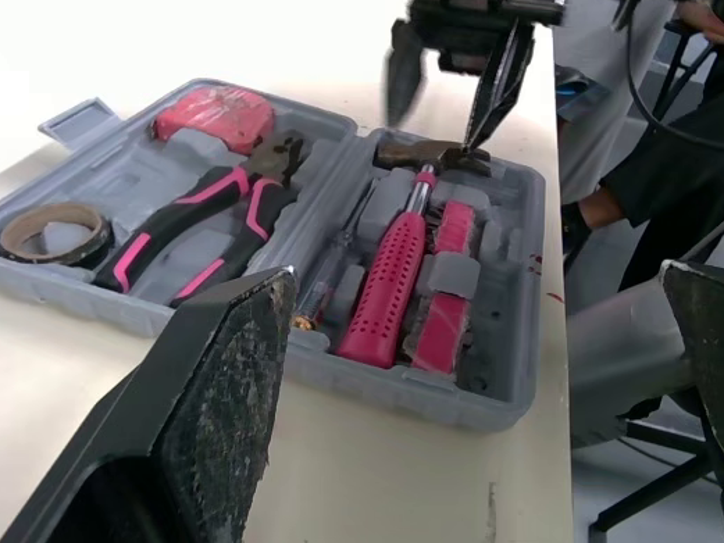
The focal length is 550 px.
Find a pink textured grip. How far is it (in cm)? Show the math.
Position in the image: (389, 283)
Edges: (365, 279), (411, 292)
Span in the image = √((411 − 365)² + (292 − 279)²) = 48 px
Real span ≈ 2.2 cm
Depth = focal length × real span ÷ span in the image = 550 × 2.2 ÷ 48 = 25.2 cm
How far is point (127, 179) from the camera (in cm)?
27.7
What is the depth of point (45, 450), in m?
0.18
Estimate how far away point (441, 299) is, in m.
0.25
